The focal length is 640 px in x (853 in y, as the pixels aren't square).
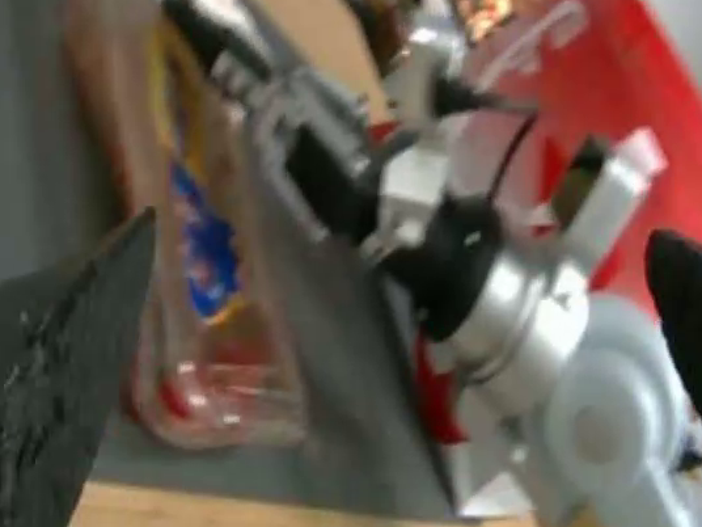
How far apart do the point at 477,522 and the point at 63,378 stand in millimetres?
481

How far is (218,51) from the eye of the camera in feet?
1.121

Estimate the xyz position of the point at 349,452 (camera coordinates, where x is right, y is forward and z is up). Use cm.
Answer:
(-0.1, 39.9, -8.8)

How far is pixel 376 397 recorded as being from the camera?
46.6 cm

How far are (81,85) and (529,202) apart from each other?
0.290 meters

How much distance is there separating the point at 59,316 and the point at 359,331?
0.406 metres

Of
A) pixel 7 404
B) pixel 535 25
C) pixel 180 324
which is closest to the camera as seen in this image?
pixel 7 404

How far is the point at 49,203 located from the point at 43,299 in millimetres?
207

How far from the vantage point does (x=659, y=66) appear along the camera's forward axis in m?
0.401

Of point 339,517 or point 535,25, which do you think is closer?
point 339,517

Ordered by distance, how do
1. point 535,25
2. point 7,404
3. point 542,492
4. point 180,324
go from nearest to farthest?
point 7,404 → point 180,324 → point 542,492 → point 535,25

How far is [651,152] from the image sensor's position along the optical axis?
400mm

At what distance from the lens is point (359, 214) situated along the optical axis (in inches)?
12.66

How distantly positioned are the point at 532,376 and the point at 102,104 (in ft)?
0.761

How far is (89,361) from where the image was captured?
0.101 metres

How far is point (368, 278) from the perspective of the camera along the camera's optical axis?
55.8 centimetres

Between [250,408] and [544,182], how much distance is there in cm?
25.0

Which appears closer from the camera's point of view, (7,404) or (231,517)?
(7,404)

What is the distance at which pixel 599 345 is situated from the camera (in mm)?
311

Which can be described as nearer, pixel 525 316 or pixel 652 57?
pixel 525 316

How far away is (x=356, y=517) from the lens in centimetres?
37.7

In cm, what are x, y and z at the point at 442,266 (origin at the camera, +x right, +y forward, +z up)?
(4.7, 32.4, -0.1)

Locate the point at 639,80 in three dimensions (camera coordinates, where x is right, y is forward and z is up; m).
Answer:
(0.185, 0.405, 0.088)
